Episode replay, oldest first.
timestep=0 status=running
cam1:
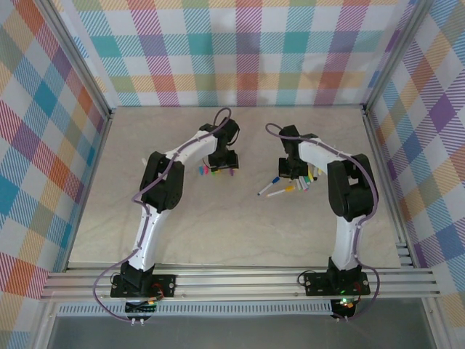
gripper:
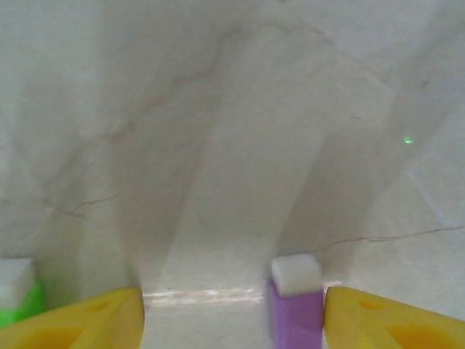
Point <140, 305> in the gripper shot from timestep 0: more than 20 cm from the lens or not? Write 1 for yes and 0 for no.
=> 0
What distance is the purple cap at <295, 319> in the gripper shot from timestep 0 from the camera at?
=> Approx. 9.0 cm.
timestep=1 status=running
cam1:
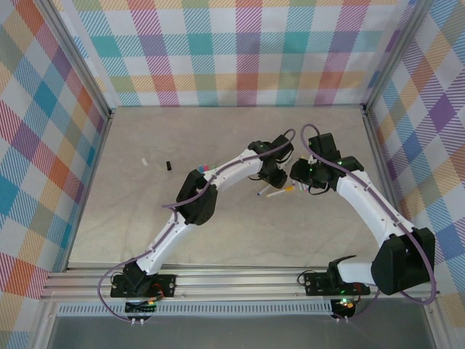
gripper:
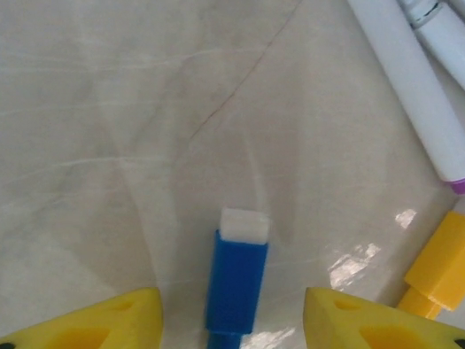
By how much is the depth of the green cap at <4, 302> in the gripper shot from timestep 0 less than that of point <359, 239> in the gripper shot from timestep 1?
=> 2.1 cm.
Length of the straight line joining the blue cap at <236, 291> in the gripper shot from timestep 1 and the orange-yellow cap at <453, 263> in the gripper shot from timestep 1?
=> Approx. 5.9 cm.
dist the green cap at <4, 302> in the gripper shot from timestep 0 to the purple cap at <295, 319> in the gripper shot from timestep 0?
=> Approx. 7.0 cm.
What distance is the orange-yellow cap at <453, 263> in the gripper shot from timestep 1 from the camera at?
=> Approx. 9.2 cm.
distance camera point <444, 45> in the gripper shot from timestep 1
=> Approx. 8.9 cm.
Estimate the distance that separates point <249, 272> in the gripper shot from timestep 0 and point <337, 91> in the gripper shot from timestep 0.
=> Approx. 5.2 cm.
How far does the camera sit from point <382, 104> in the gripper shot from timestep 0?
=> Approx. 8.6 cm.
